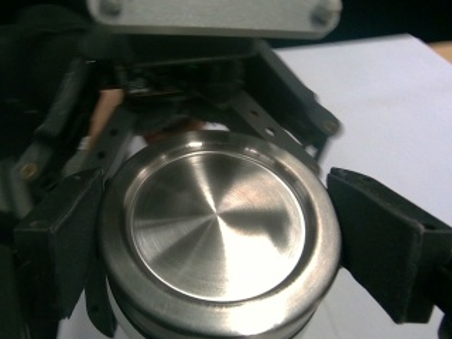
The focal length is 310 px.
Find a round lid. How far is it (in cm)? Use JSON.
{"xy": [219, 232], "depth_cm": 7.7}
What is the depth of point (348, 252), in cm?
8.4
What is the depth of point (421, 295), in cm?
6.7
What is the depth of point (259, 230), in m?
0.08
